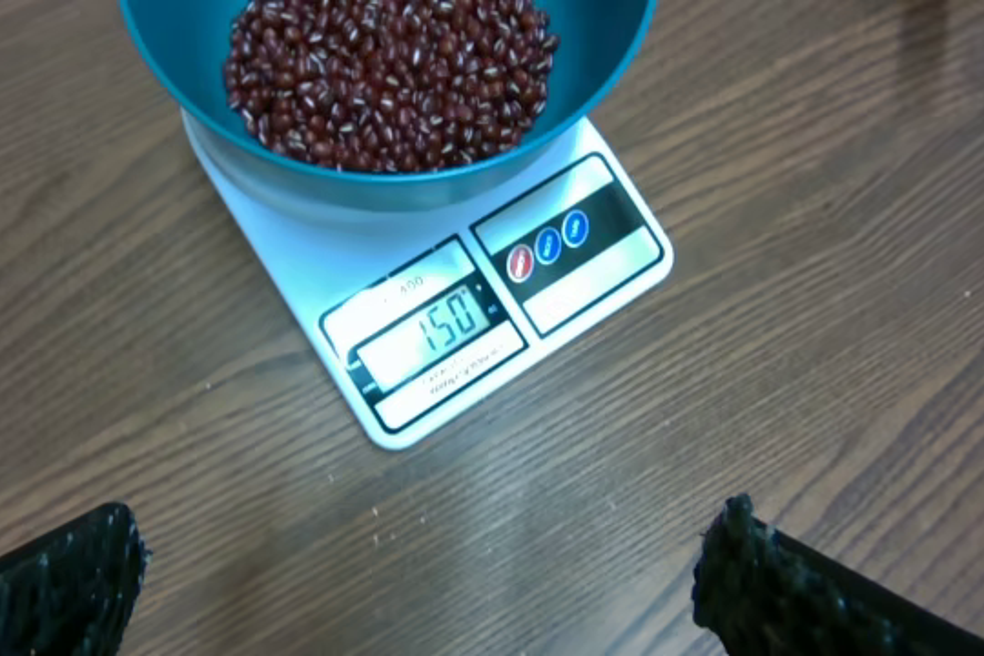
Is the display at pixel (427, 336) beyond where the jaws end up after a 8 inches advance along their pointing direction? Answer yes or no. no
fingertips to the blue bowl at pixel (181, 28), full move in tool frame pls left: 3.4 inches; up: 3.0 inches; forward: 6.1 inches
Please find the distance between the white scale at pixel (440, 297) and the gripper's fingertips. 6.1 inches
